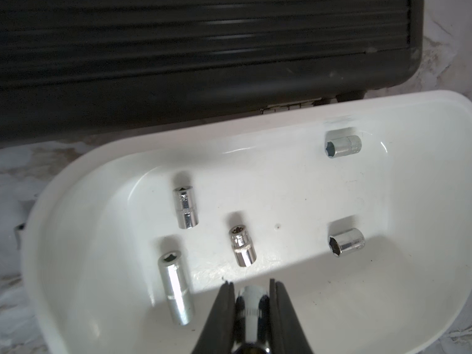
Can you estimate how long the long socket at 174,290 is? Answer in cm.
Approximately 5.0 cm.
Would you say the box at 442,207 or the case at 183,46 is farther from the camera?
The farther one is the box.
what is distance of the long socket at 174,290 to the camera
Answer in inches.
Roughly 5.7 in from the viewpoint.
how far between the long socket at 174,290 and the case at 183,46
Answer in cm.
Somewhere around 13.9 cm.
